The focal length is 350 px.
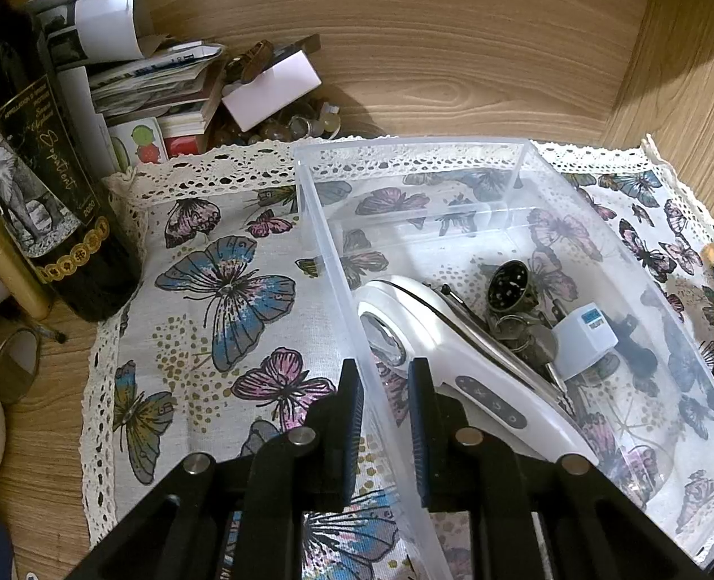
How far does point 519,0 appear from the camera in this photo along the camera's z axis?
0.24 meters

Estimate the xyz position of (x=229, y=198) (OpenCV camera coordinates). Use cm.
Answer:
(-9.4, -6.6, 23.6)

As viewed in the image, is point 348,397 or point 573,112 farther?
point 573,112

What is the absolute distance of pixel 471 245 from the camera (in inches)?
9.51

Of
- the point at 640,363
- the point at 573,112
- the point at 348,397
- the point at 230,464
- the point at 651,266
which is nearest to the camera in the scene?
the point at 230,464

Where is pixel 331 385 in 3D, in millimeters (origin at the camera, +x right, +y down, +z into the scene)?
(-13, 48, 170)

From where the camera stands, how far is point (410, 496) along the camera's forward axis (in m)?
0.09

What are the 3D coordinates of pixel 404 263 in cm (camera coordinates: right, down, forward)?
(3.2, -1.8, 22.8)

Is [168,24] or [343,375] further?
[168,24]

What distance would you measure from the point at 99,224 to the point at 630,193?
516 millimetres

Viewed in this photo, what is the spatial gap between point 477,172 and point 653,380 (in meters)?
0.19

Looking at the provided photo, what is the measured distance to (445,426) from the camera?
0.08 metres

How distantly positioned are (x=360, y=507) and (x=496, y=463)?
96mm

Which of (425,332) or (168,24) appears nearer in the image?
(425,332)

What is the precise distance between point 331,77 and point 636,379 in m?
0.36

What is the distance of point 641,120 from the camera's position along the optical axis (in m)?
0.31

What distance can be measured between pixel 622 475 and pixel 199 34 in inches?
17.90

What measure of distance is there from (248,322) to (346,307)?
3.74 inches

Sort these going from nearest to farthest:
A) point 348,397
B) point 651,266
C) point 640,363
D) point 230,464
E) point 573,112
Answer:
point 230,464, point 348,397, point 640,363, point 651,266, point 573,112

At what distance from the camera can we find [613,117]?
357 mm

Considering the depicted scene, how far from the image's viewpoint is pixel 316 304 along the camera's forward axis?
0.666 feet

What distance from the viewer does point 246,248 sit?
0.23 metres

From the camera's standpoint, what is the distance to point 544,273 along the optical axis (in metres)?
0.23
